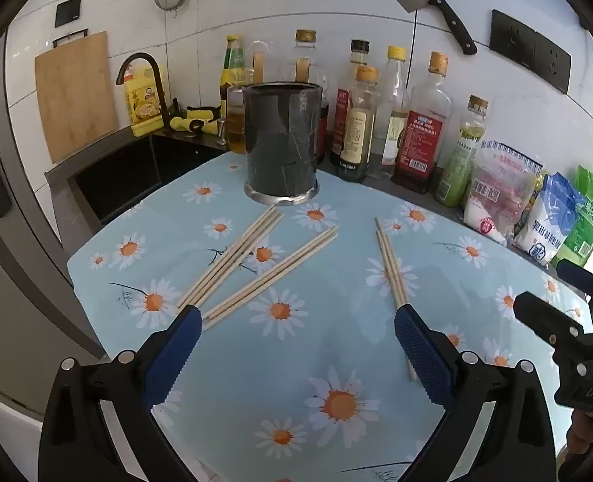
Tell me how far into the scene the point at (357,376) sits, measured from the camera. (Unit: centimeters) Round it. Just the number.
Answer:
17
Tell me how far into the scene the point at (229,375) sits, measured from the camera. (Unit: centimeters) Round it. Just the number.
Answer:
17
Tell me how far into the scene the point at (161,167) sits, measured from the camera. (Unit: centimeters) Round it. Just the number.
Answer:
69
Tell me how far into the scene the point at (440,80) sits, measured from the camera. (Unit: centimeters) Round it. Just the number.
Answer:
26
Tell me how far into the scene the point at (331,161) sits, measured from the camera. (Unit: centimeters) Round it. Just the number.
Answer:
44
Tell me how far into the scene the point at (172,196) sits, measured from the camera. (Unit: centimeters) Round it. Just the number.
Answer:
35
